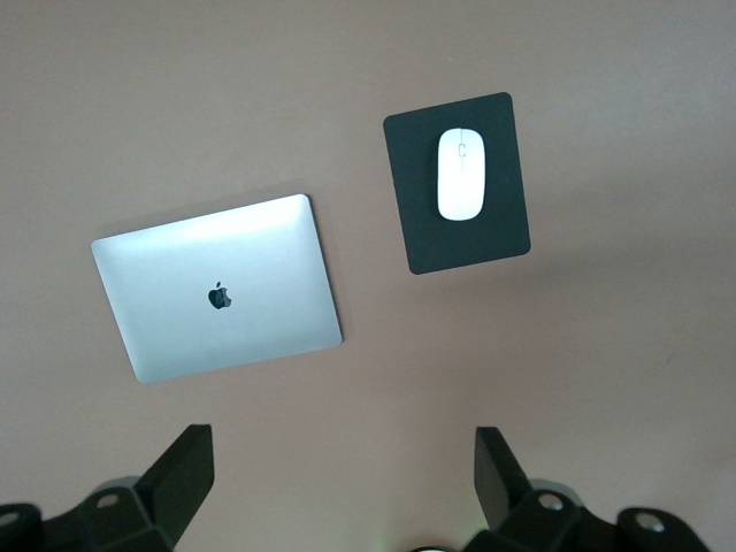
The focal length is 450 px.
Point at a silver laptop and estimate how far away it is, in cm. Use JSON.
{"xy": [221, 290], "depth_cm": 60.8}
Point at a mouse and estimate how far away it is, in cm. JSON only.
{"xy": [461, 150], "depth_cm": 54.5}
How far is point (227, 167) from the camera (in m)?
0.580
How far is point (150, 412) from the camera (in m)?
0.653
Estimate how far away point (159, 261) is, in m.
0.601
